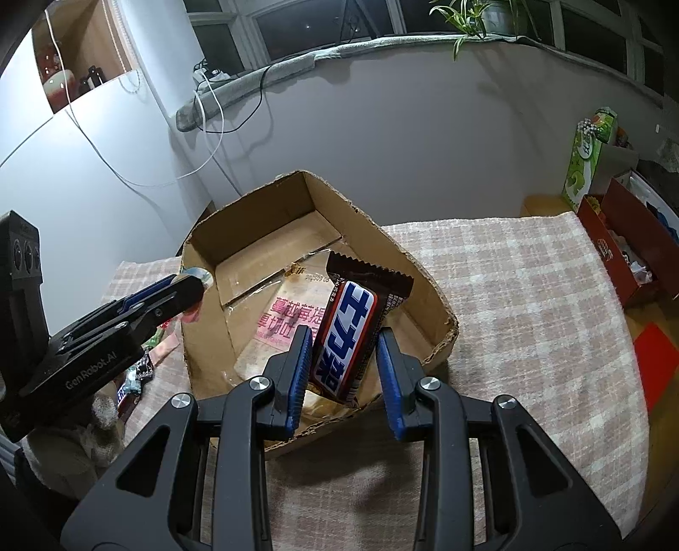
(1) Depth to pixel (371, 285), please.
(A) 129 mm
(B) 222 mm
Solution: (A)
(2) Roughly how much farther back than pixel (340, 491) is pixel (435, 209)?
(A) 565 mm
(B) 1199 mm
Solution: (A)
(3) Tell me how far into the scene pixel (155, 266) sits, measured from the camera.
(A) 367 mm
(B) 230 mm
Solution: (A)
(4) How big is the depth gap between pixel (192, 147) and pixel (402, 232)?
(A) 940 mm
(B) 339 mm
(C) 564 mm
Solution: (B)
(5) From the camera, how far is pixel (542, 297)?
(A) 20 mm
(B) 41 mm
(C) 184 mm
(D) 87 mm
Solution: (C)
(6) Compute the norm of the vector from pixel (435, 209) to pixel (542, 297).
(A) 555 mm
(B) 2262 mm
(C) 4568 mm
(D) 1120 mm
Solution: (A)
